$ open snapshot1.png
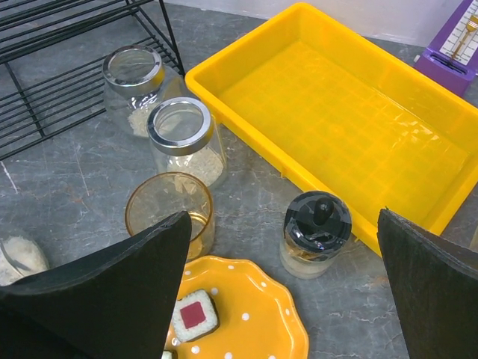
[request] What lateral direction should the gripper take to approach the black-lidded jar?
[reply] right
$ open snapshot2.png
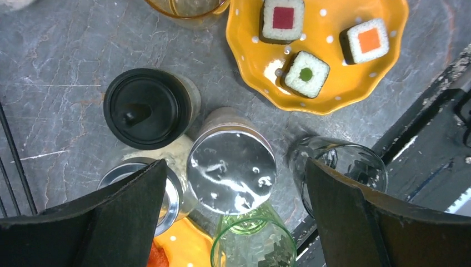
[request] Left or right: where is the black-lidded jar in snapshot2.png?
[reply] left
